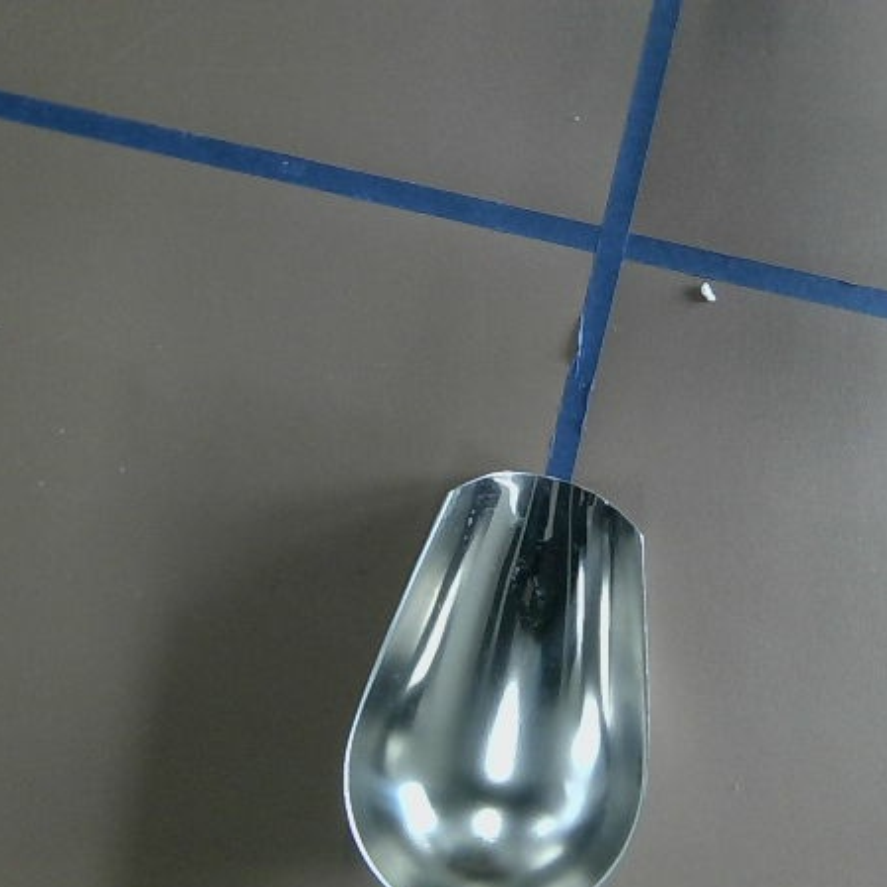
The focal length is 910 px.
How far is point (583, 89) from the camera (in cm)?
33.9
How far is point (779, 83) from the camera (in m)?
0.341
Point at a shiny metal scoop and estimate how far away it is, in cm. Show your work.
Pixel: (496, 755)
Edge pixels: (373, 670), (645, 761)
Apparent size = sqrt((645 - 373)^2 + (761 - 670)^2) = 287 px
Physical size ≈ 9.7 cm
Depth = focal length * physical size / apparent size = 910 * 9.7 / 287 = 30.8 cm
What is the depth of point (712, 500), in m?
0.338
